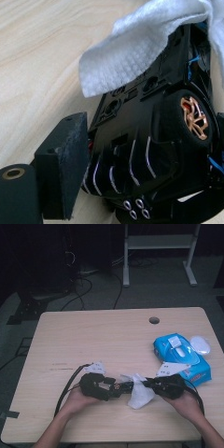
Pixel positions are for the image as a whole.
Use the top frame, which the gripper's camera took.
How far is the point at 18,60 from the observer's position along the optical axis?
166 mm

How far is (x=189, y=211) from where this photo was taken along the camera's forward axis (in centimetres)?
7.6

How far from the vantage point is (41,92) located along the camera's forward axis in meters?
0.155

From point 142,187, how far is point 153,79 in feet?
0.146

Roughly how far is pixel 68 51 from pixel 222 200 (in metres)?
0.151

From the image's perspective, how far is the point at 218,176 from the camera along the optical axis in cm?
7.1

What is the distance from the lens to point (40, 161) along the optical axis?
6.5 cm

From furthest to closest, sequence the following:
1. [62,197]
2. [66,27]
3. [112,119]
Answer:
1. [66,27]
2. [112,119]
3. [62,197]

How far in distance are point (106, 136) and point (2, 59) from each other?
0.110 meters

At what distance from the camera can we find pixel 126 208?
0.296 feet

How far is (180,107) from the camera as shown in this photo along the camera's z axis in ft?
0.235

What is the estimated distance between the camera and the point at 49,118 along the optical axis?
14.5 cm

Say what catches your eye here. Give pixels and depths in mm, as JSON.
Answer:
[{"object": "white wipe", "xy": [145, 39], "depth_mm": 97}, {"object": "toy car", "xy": [161, 145], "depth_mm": 72}]

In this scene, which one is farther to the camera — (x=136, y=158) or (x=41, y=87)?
(x=41, y=87)

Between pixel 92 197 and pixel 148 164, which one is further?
pixel 92 197

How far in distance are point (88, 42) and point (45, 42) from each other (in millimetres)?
34

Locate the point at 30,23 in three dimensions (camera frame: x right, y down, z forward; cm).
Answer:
(-6.5, -7.1, 19.0)

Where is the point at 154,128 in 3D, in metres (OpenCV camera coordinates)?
(0.014, 0.006, 0.076)
